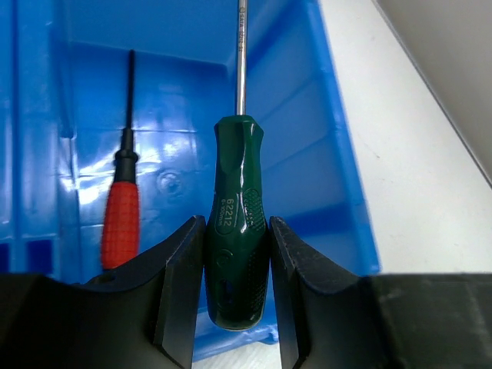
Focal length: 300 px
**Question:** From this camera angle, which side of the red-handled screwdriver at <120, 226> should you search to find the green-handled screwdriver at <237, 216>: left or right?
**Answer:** Right.

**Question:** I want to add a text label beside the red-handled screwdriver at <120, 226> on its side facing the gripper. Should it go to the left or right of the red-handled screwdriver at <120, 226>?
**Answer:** Right.

